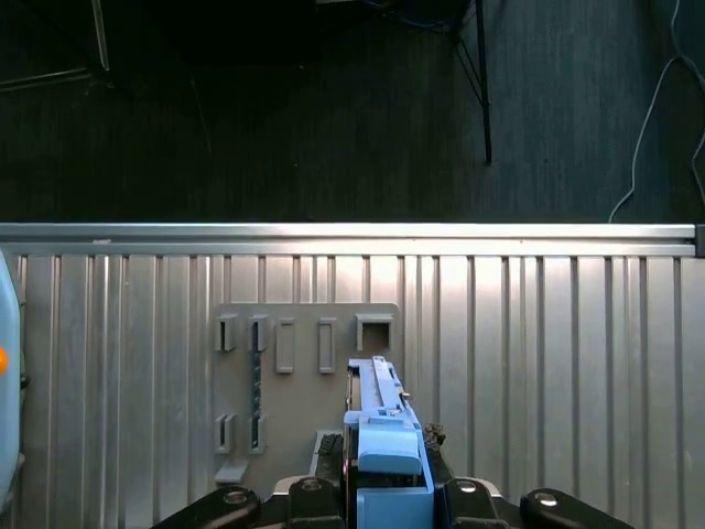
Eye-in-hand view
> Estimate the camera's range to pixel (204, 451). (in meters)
About 0.49 m.
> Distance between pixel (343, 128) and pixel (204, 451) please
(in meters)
Roughly 1.05 m.
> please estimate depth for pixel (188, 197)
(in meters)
I'd say 1.31 m.
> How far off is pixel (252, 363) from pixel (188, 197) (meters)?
I get 0.97 m.
